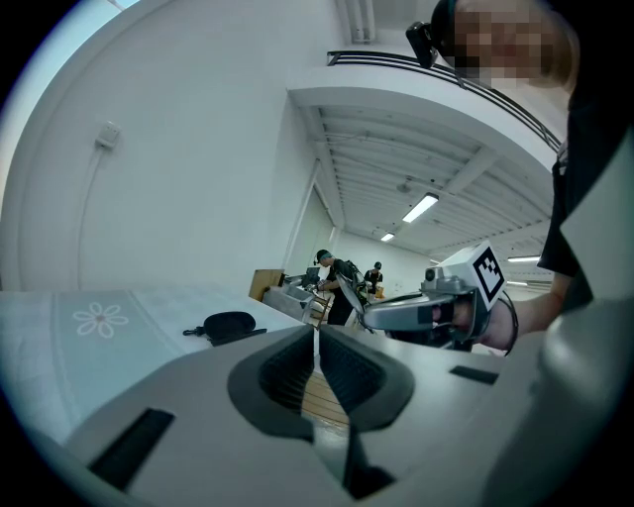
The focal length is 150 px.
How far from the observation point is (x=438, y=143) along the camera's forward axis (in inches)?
46.74

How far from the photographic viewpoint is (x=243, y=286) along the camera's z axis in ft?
4.117

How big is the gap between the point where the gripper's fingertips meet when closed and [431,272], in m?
0.175

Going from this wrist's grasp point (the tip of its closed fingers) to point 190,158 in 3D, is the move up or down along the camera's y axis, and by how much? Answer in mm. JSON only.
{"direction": "up", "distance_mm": 530}

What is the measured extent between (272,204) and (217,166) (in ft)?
2.153

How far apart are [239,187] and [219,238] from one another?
1.221 ft

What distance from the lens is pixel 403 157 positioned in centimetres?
166.4

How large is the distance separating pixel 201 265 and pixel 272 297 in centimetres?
86.0

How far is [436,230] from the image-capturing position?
3071 mm

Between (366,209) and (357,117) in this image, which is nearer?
(357,117)

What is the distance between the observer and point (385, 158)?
5.950ft

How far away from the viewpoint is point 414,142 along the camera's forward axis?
134.2 cm

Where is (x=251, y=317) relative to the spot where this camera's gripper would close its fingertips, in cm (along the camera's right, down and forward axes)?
(-22.7, 16.4, 34.3)

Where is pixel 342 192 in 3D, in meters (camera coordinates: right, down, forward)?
(0.564, -1.329, 3.161)

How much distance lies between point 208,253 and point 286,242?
3.494 ft

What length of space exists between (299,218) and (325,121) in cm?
127.1

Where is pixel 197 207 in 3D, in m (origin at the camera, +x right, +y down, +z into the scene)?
(-0.665, -0.252, 0.690)

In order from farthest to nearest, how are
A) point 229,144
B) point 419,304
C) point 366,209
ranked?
point 366,209 > point 229,144 > point 419,304

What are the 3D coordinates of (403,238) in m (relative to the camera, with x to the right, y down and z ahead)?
(2.455, -0.404, 3.879)

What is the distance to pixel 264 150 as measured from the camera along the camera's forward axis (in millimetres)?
998

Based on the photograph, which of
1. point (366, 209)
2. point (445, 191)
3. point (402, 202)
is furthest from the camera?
point (366, 209)

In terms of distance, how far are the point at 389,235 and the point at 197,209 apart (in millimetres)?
4080

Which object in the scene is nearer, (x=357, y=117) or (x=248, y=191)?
(x=248, y=191)

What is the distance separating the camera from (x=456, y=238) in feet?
9.713

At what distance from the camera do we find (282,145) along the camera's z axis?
3.862ft

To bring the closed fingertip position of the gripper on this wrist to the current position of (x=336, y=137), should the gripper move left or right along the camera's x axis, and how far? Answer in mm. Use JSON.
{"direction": "right", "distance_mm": 248}
